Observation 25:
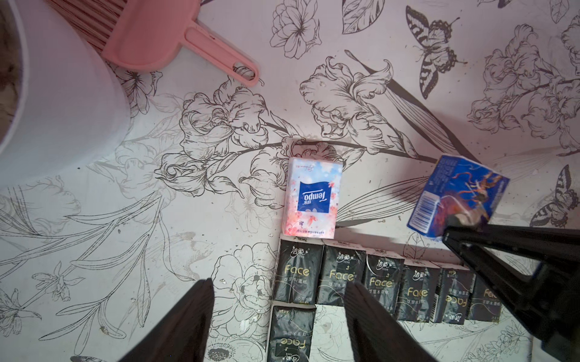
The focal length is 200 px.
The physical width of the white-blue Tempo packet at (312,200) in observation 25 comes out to 5.3 centimetres.
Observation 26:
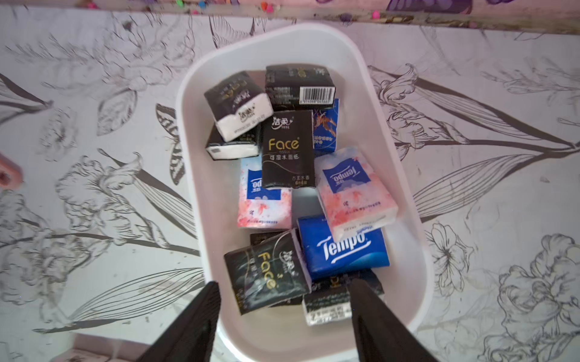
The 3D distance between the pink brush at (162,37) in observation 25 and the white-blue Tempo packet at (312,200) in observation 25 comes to 20.5 centimetres.
